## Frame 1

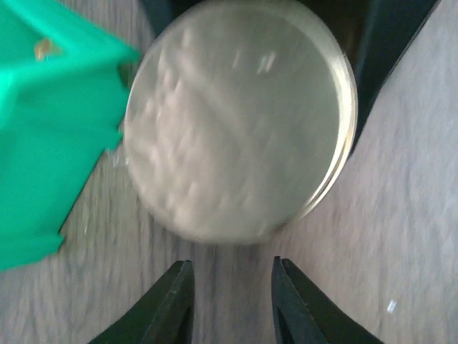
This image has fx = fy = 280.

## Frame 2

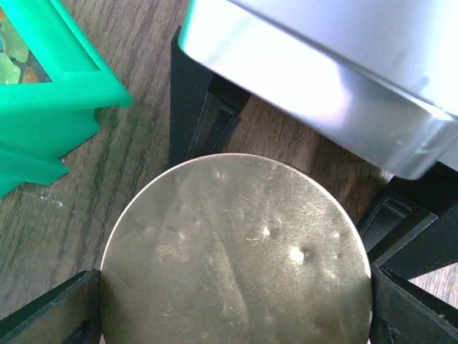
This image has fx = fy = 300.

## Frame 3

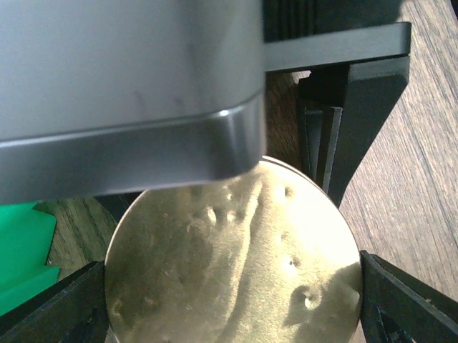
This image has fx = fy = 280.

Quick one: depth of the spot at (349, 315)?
~8.6cm

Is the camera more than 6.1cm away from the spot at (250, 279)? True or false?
True

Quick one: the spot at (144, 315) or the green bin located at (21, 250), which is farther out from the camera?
The green bin located at (21, 250)

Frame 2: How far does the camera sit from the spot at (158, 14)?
~17.4cm

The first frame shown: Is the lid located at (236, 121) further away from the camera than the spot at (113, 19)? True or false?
False

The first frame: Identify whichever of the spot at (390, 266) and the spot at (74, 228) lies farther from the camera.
The spot at (74, 228)

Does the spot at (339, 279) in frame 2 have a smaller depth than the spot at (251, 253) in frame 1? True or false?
True

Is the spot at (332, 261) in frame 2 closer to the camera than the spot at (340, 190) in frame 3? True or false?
True

